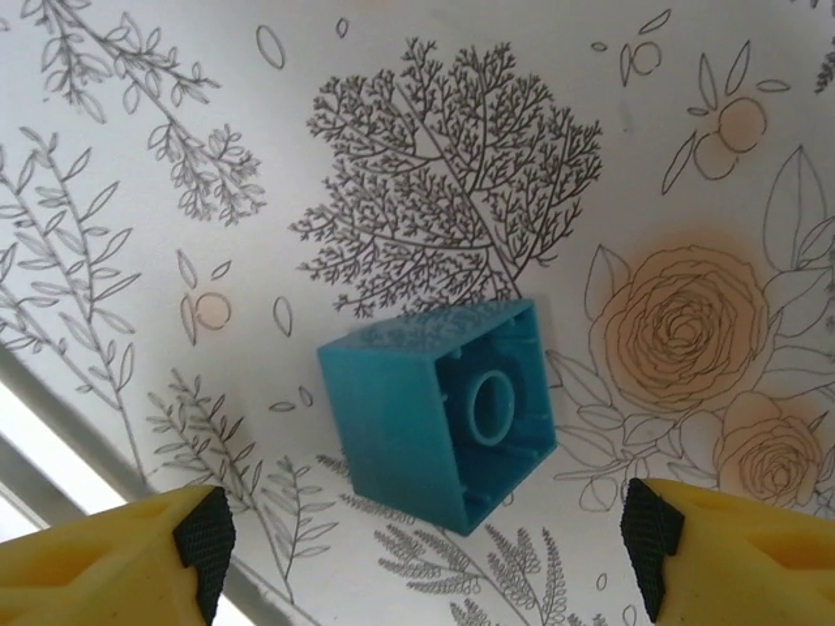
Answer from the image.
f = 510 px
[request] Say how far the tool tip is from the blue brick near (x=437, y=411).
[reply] 2.4 centimetres.
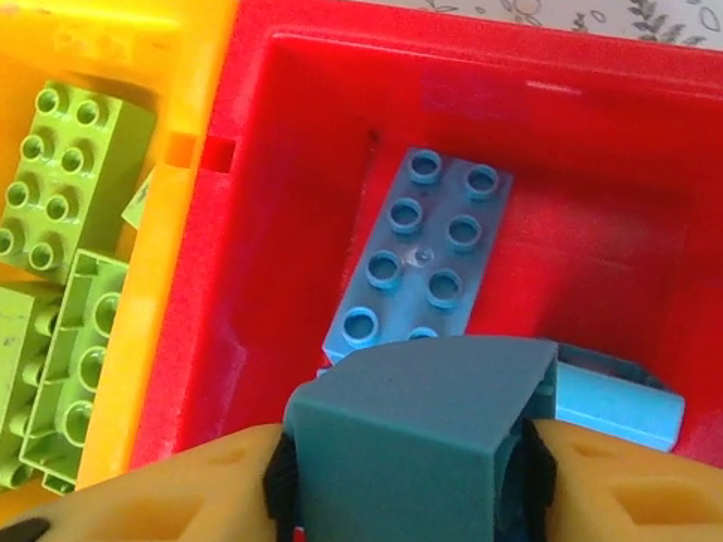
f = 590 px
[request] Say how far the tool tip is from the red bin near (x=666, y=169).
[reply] 9.1 centimetres.
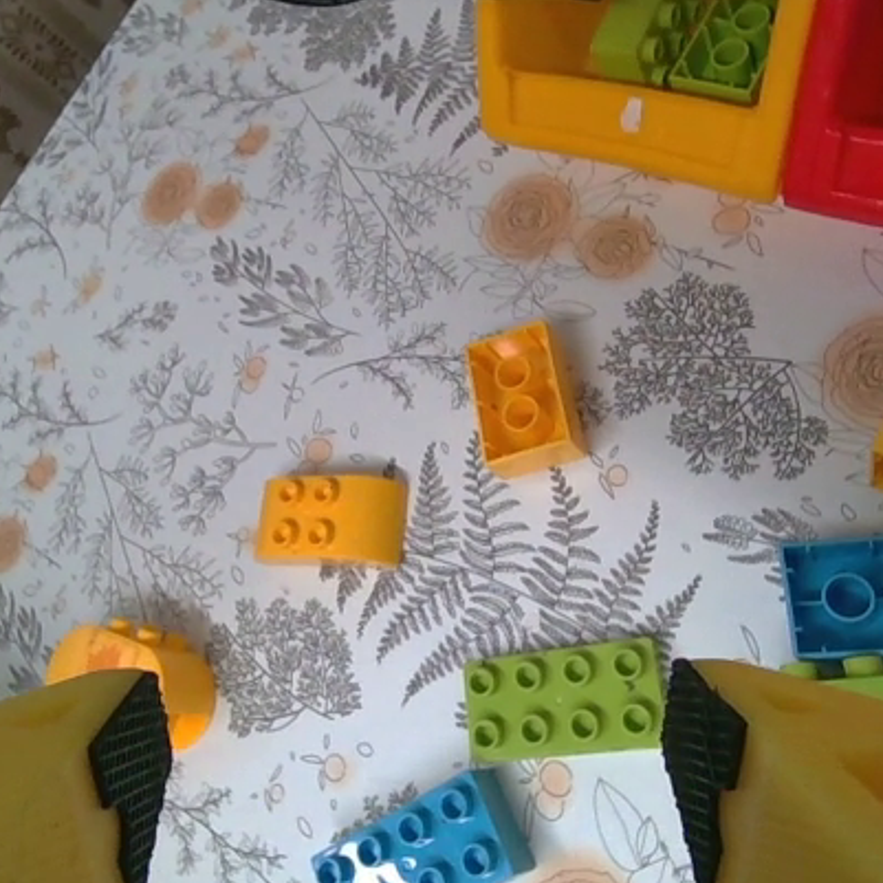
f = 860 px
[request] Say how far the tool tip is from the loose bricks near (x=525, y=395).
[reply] 21.3 centimetres.
